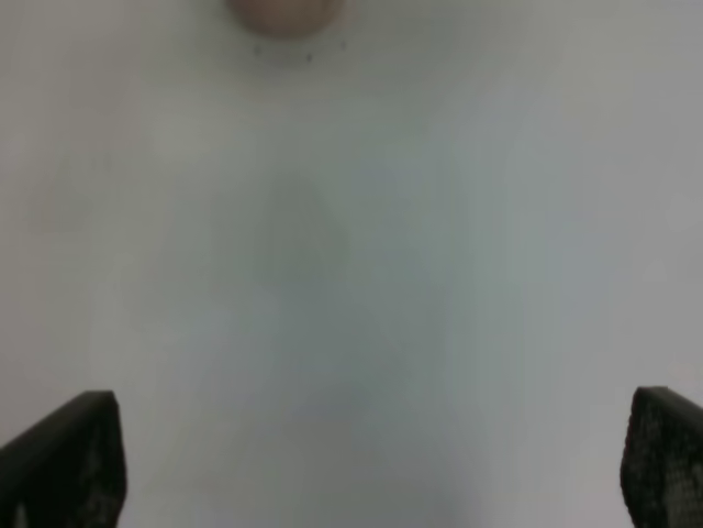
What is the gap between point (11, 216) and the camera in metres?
0.342

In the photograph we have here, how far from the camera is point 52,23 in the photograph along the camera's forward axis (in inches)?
14.27

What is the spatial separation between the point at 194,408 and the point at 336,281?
3.56 inches

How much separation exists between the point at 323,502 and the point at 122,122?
21.4cm

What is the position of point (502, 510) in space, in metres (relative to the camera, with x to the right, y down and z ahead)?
(0.067, 0.111, 0.306)

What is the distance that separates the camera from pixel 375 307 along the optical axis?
1.056 ft

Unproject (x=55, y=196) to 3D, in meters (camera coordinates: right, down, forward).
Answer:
(-0.151, -0.035, 0.343)

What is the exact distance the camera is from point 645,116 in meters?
0.333

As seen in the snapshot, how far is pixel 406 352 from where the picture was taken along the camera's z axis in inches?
12.49

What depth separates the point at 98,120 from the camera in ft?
1.147

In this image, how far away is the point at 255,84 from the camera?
349mm

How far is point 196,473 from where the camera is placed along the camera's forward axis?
0.315 m

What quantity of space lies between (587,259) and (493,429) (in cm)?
9.2

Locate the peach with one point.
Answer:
[285,14]

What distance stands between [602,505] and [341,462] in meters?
0.119
